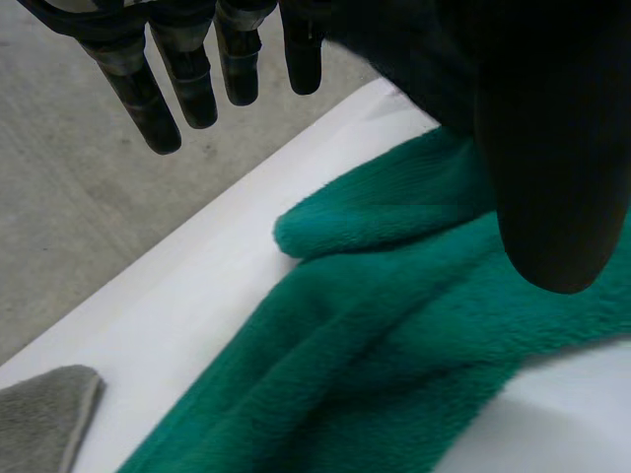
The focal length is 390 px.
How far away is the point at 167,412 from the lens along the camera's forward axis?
0.233 meters

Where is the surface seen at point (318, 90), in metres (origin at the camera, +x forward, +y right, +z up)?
(0.828, 0.005, 0.321)

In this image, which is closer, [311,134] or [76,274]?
[76,274]

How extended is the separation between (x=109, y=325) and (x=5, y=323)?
0.202 m

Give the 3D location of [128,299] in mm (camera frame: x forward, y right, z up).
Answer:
(448, -218, -69)

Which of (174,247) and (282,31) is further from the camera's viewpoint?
(282,31)

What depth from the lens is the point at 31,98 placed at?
1.656 feet

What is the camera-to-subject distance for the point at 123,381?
290 mm

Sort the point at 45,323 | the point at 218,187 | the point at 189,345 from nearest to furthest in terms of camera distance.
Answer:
1. the point at 189,345
2. the point at 45,323
3. the point at 218,187

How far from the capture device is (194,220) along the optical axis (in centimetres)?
61.7

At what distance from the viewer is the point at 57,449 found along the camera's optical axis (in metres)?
0.236

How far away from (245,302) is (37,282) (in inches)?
15.10

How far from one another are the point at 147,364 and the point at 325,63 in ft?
2.430

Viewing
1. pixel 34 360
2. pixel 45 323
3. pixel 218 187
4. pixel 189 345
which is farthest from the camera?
pixel 218 187

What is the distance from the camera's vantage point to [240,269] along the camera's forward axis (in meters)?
0.355

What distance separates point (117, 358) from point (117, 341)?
3.5cm

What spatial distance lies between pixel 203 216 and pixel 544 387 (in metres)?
0.542

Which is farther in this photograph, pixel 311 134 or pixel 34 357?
pixel 311 134

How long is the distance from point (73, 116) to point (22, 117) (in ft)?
0.192

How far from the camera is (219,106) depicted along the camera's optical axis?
0.674 meters

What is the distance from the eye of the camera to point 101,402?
28.0 cm

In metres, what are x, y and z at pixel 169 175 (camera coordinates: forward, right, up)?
(0.626, -0.239, 0.104)

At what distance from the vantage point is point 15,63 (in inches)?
19.42
